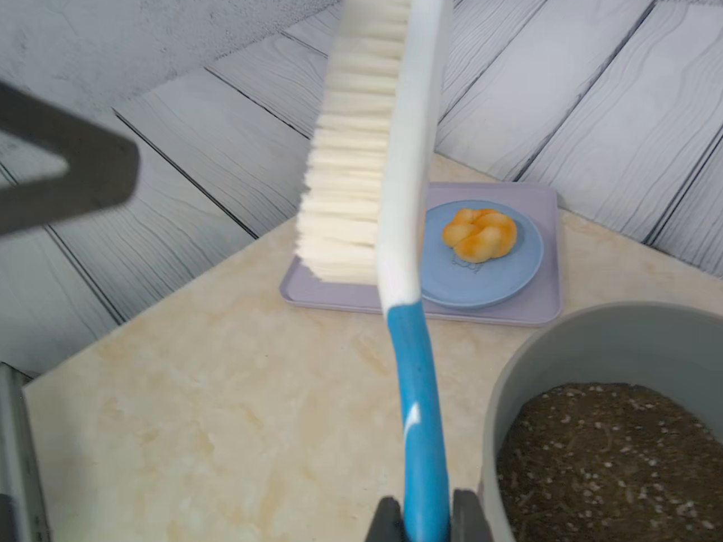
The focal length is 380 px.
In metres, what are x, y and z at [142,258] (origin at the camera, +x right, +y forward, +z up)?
(-0.318, 0.617, 0.015)

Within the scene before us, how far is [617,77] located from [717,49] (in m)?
0.096

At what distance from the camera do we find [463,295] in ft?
1.465

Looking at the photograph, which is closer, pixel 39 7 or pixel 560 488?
pixel 560 488

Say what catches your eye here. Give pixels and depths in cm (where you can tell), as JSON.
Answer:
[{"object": "blue plate", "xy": [489, 273], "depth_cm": 46.7}, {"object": "lilac tray", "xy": [325, 292]}, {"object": "orange bun", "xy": [478, 233], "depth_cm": 47.8}, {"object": "blue handle", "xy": [415, 395], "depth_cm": 7.7}]

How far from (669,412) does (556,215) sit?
1.031 feet

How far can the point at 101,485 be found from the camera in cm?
43.1

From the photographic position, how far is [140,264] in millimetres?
619

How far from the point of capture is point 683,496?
20.1 cm

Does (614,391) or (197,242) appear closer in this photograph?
(614,391)

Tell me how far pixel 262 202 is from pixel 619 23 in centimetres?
56.0

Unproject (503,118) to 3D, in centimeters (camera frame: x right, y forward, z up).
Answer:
(22.1, 56.3, 21.9)

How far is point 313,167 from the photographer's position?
11.4cm

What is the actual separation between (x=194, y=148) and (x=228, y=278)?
0.193 meters

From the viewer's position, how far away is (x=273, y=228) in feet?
2.249

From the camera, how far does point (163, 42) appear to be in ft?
1.896

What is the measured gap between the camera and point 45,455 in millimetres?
477

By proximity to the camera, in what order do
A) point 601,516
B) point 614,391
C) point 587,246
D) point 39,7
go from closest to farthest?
point 601,516
point 614,391
point 587,246
point 39,7
